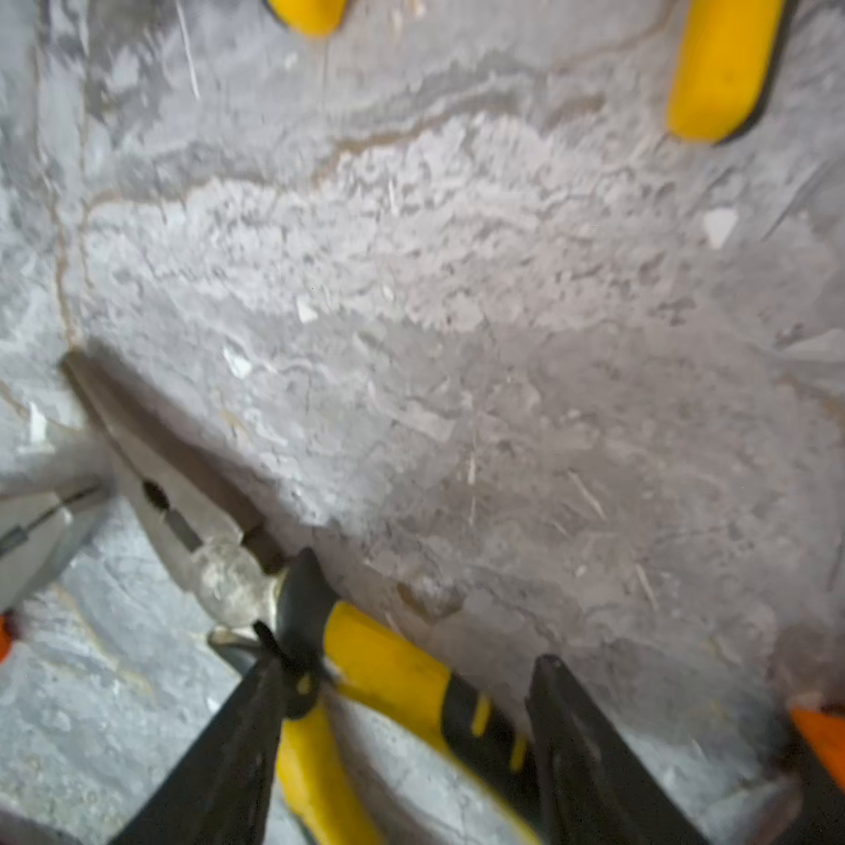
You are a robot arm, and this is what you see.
Project the fingertip-to-long-nosed yellow-handled pliers at (201,512) vector onto the approach axis: how long is it? Answer in cm. No need to be exact.
=> 2
Estimate the sideways and vertical offset of the long-nosed yellow-handled pliers at (201,512) from the gripper's line of sight. Answer in cm. No need to be exact.
=> left 5, up 3
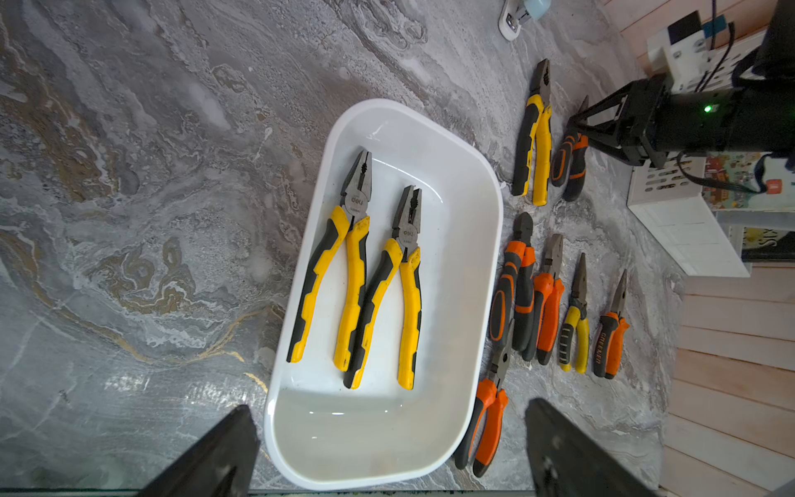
Project the fingertip-to-storage box at (485,240) vector onto the approach axis: how long is it? Answer in cm. No need to be exact.
=> 17
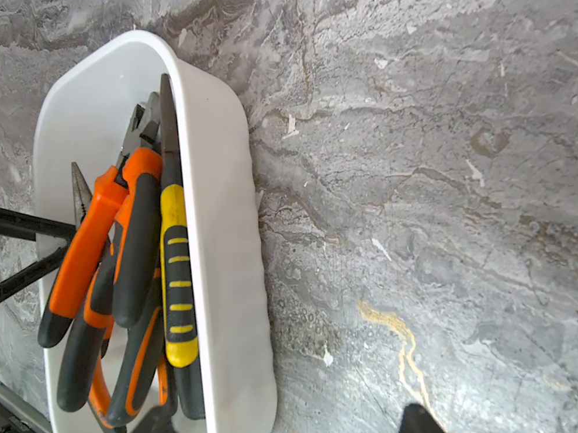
Project the fingertip-to-pliers at (127,255) vector onto the approach axis: how long is it? Answer in cm. No need to be exact.
=> 10
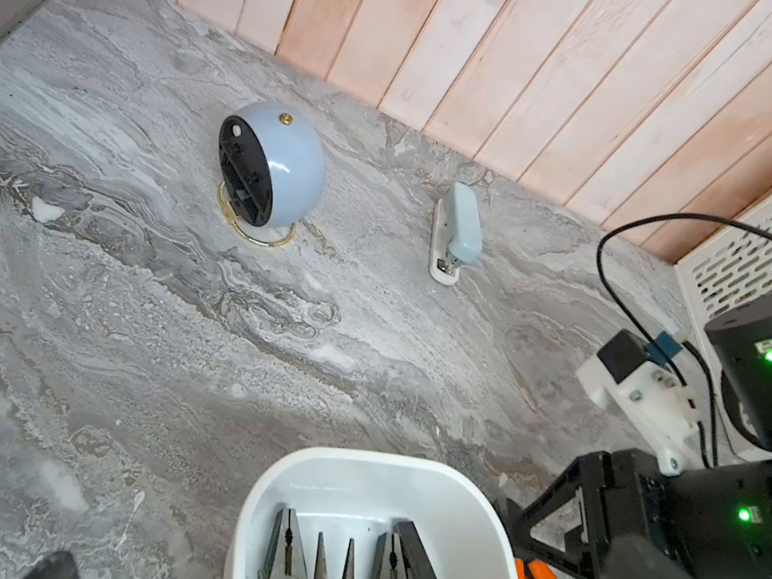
Project the fingertip-to-white storage box at (498,565) vector onto the approach axis: how long is it? Answer in cm. No need to be exact.
=> 14
